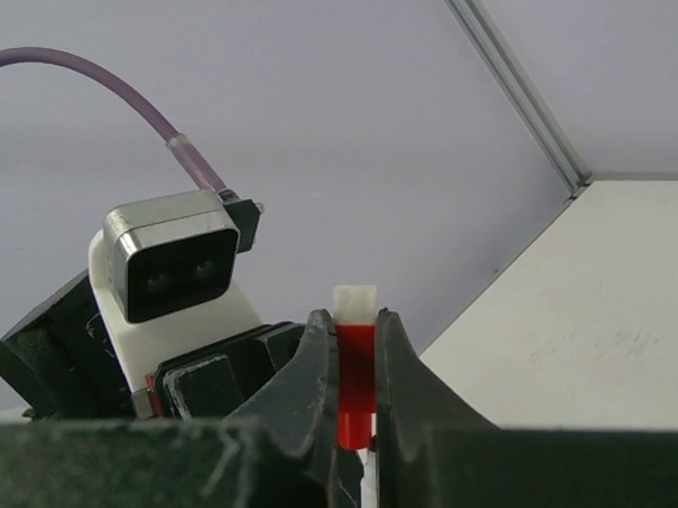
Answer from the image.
How do the surface at column 453, row 179 and the surface at column 196, row 283 compare, which is closer to the camera?

The surface at column 196, row 283.

How much is the distance from the surface at column 541, row 167 to the surface at column 481, row 97?

Roughly 144 mm.

I need the actual distance from the surface at column 299, row 106 to the surface at column 196, row 283, not the on-screen one.

Roughly 555 mm.

